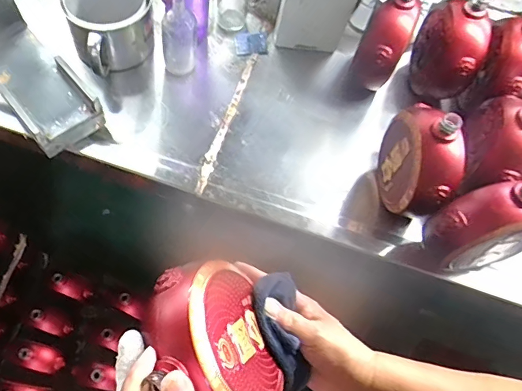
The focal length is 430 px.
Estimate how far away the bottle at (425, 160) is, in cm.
56.1
